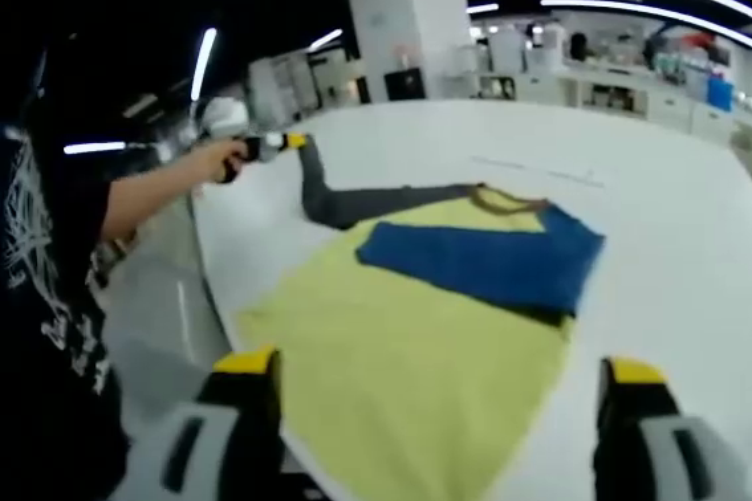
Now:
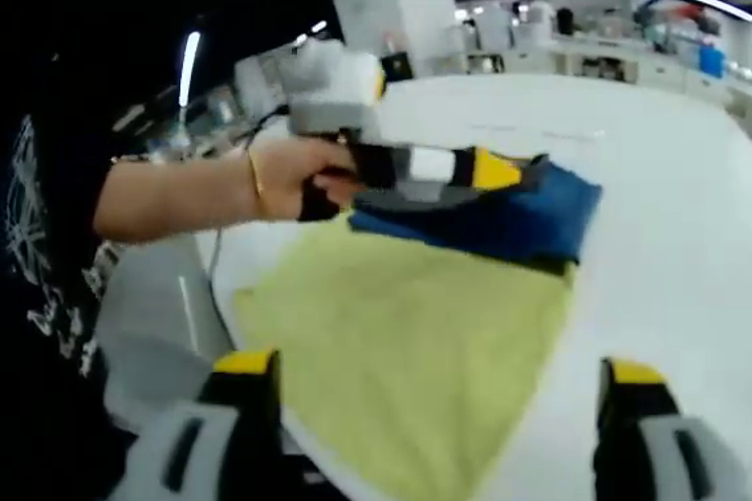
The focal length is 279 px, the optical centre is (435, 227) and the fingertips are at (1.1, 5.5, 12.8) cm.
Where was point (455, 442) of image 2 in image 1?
[448, 473]
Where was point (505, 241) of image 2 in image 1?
[505, 288]
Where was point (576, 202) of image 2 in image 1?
[578, 252]
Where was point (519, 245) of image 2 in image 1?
[518, 293]
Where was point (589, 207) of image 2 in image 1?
[590, 258]
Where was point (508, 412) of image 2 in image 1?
[500, 451]
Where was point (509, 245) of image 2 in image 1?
[509, 292]
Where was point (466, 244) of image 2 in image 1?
[467, 288]
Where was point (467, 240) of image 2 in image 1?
[469, 284]
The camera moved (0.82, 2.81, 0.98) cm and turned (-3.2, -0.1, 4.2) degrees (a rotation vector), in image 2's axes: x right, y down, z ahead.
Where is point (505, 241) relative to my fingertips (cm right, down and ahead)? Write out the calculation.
Same point in image 1: (505, 288)
Lens distortion: small
With the camera's turn undone = (505, 288) rotated by (3.2, 0.1, -4.2) degrees = (508, 267)
Shift in y = 267 - 241 = 26 px
Pixels from centre = 267 - 227 = 40 px
Depth = (focal length × move down - pixels from centre × move ahead) / shift = (279 × 2.81 - 40 × 0.98) / 26 = (783.99 - 39.2) / 26 = 744.79 / 26 = 28.6 cm
Right of the camera ≈ 7.4 cm
Down from the camera ≈ 1.5 cm
Offset = (right, down, depth) - fingertips = (7.4, 1.5, 28.6) - (1.1, 5.5, 12.8) = (6.3, -4.0, 15.8) cm
Between the fingers? no
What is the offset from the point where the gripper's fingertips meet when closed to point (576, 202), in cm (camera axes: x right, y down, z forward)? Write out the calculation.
Same point in image 1: (578, 252)
Lens distortion: too large to triangulate
Depth by eye ≈ 30.1 cm
Right of the camera ≈ 16.8 cm
Down from the camera ≈ -3.1 cm
Offset = (right, down, depth) - fingertips = (16.8, -3.1, 30.1) - (1.1, 5.5, 12.8) = (15.7, -8.6, 17.3) cm
Between the fingers? no
